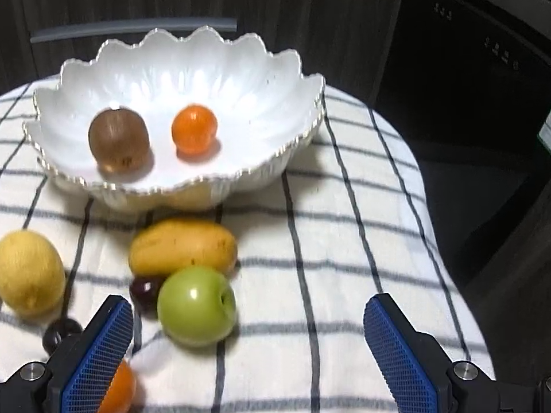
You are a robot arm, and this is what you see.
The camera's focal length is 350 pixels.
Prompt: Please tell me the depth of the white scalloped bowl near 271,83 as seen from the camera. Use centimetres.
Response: 38.8 cm

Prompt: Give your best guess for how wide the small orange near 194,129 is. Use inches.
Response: 1.6 in

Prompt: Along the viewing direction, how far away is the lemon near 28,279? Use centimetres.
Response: 18.9 cm

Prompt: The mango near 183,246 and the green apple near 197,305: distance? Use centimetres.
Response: 4.9 cm

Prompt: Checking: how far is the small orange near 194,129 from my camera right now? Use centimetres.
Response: 30.7 cm

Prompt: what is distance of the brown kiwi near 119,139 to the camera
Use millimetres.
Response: 283 mm

